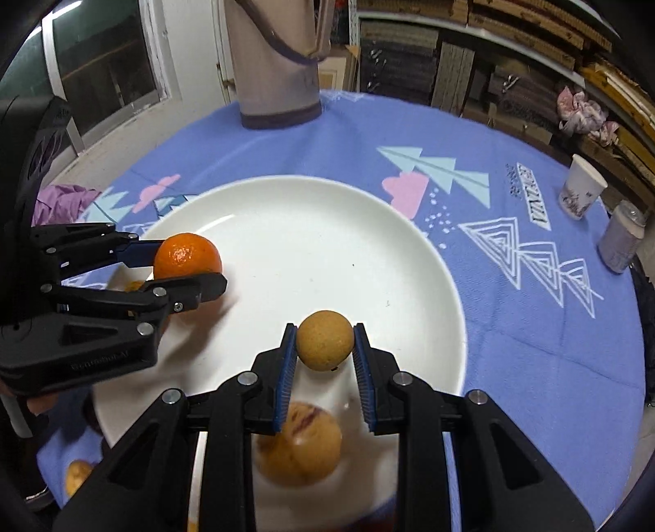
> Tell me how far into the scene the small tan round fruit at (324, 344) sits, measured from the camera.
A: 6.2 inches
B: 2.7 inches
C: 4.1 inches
C
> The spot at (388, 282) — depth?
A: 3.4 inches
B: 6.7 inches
B
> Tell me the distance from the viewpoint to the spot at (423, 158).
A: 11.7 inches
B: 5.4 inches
A
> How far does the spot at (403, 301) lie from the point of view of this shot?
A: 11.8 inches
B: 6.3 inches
B
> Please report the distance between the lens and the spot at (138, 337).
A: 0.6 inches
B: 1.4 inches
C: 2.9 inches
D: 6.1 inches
C
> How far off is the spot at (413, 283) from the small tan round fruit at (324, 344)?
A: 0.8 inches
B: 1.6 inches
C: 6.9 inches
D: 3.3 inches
D
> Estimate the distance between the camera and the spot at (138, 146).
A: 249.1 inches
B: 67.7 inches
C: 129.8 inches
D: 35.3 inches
D
